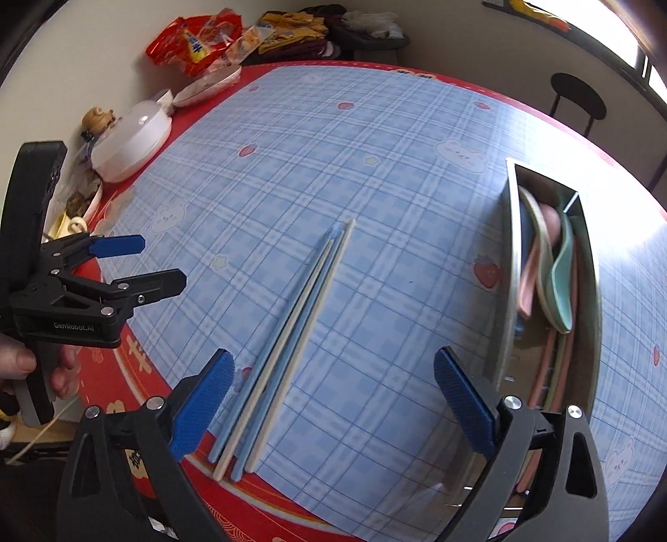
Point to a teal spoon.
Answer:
[562,274]

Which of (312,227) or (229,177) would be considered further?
(229,177)

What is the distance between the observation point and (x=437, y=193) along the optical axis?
226mm

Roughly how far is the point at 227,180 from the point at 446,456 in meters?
0.358

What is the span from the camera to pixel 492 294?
0.578ft

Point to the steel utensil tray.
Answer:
(506, 271)

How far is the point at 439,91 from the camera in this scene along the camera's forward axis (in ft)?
1.055

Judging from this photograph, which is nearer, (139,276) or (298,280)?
(139,276)

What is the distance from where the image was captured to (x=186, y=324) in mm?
211

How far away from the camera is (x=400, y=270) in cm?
19.9

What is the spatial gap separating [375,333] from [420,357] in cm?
3.7

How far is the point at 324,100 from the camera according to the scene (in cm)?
34.5

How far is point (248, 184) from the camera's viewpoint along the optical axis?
27.6 centimetres

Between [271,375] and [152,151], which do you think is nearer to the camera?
[271,375]

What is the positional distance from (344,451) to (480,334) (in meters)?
0.130

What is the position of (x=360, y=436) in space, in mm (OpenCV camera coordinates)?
(20, 109, 151)

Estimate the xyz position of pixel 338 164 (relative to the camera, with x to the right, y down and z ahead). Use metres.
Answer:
(0.008, -0.125, 0.265)

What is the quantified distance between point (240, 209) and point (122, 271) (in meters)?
0.197

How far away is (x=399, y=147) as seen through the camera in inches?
10.37
